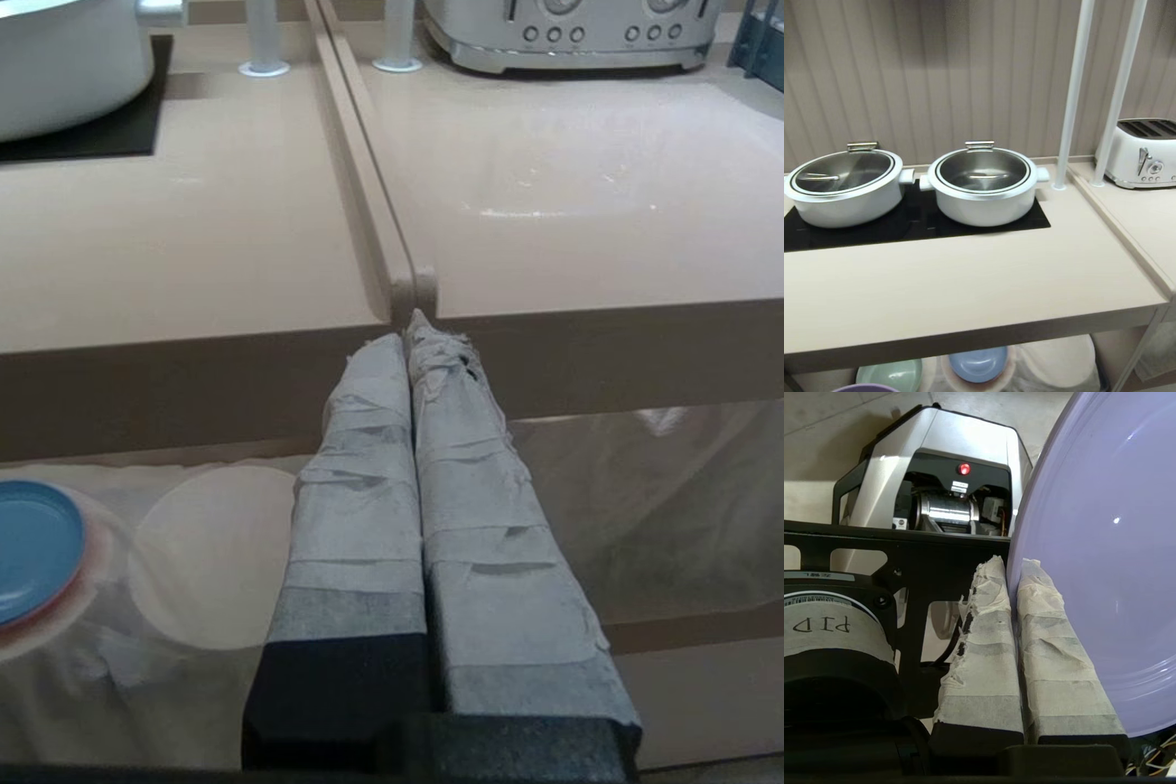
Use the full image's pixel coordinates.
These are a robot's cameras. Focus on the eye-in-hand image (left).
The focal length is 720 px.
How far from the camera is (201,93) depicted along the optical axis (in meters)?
0.71

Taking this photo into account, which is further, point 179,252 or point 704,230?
point 704,230

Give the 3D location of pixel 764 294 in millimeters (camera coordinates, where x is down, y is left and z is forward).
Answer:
(-63, -238, 473)

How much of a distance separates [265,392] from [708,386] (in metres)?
0.31

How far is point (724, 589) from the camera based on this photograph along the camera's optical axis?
0.84m

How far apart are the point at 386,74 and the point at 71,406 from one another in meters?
0.52

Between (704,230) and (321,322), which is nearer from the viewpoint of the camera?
(321,322)

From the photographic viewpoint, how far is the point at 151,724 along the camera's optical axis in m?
0.72

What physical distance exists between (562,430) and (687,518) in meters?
0.22

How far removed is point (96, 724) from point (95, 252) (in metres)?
0.51

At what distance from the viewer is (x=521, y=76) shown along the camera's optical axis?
780 mm

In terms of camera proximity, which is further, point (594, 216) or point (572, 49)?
point (572, 49)

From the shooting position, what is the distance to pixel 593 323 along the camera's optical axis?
1.515ft

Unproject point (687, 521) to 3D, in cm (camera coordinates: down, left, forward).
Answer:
(14.1, -32.0, 79.8)

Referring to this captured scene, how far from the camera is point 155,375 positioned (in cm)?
42.7

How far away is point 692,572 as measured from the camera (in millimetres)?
835

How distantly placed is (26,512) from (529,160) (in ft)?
2.14

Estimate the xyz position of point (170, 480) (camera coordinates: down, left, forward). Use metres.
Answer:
(0.109, 0.275, 0.868)

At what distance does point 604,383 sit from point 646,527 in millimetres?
359

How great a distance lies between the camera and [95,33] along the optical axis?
1.953ft

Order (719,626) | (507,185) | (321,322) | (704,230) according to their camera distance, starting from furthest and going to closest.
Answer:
(719,626)
(507,185)
(704,230)
(321,322)

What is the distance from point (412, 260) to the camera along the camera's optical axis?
0.44m

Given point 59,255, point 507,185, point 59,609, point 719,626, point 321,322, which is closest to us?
point 321,322
